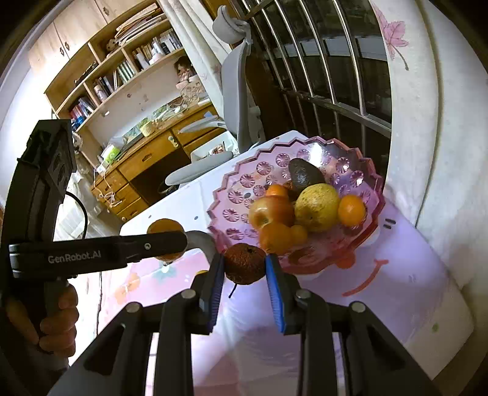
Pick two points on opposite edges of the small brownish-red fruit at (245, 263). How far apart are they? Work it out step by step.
True size ≈ 2.9 cm
Edges: (241, 242), (249, 284)
Size in the image = √((249 - 241)² + (284 - 242)²) = 43 px
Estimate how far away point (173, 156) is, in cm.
140.4
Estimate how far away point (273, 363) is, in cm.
17.7
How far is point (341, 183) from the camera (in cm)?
29.3
